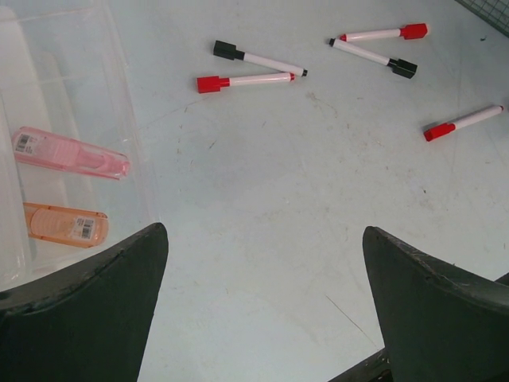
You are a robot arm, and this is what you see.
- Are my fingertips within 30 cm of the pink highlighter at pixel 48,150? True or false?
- True.
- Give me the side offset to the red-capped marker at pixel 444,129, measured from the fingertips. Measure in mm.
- Right by 199 mm.
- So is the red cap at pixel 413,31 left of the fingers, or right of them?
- Right.
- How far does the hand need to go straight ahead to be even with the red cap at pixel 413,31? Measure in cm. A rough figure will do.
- Approx. 32 cm.
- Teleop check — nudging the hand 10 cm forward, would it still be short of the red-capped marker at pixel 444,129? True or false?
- True.
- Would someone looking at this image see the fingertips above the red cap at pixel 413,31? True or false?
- False.
